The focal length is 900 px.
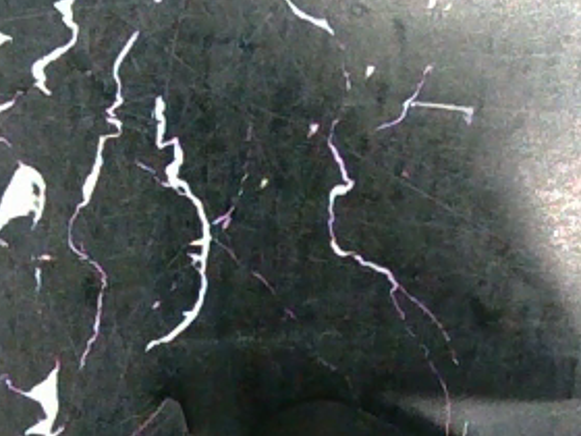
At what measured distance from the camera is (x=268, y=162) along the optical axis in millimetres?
134

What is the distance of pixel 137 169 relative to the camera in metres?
0.134

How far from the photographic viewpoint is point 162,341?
14.5 cm

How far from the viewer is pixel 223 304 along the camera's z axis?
14.2 centimetres

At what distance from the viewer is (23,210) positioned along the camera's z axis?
5.32 inches

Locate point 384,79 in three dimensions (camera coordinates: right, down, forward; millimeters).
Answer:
(14, -19, 129)

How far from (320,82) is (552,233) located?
0.144 feet

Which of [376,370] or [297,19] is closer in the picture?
[297,19]

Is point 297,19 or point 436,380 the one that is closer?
point 297,19

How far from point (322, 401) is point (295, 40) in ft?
0.196

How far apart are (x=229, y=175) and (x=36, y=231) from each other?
29mm

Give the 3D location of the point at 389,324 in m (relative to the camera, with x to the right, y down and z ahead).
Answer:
(0.016, 0.017, 0.145)

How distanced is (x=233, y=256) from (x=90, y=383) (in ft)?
0.106

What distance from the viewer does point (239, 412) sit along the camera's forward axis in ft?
0.493

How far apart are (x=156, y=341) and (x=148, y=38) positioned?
0.155 ft

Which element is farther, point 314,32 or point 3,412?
point 3,412

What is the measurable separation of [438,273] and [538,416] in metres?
0.035

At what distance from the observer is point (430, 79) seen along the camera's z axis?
0.425 ft

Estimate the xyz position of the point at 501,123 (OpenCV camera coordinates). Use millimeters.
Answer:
(31, -14, 133)

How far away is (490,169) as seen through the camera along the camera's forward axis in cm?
13.5

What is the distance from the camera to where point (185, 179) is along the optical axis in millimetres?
134
